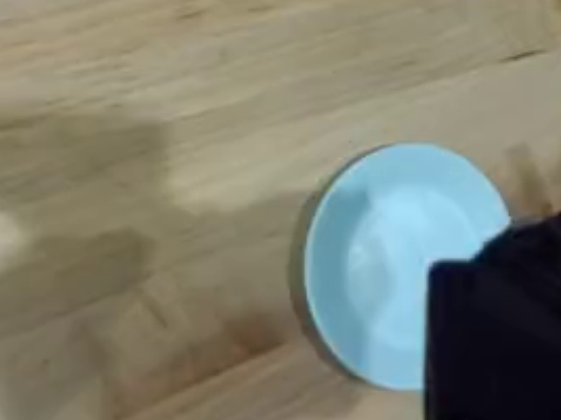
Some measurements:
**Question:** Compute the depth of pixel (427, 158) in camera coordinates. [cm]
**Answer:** 36.0 cm

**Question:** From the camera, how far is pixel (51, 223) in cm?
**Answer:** 31.0 cm

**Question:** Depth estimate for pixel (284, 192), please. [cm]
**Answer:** 34.3 cm

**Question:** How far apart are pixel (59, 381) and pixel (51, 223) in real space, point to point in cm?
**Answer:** 5.9 cm

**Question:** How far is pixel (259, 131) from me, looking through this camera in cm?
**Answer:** 34.0 cm

